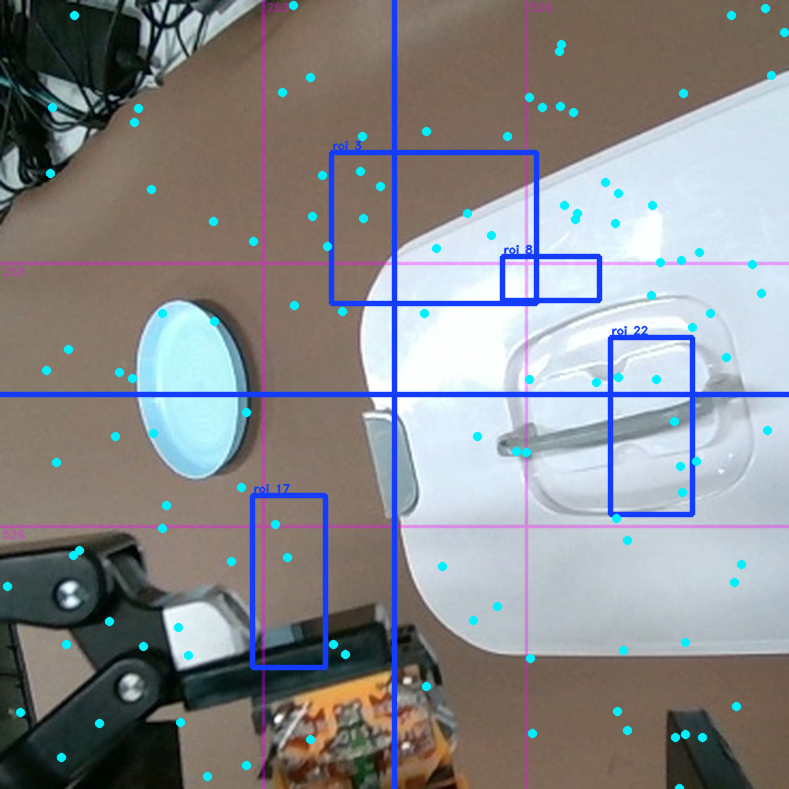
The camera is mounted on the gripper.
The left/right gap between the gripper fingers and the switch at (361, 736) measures 1.2 centimeters left.
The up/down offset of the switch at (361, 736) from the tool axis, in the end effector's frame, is 0.1 centimeters down.
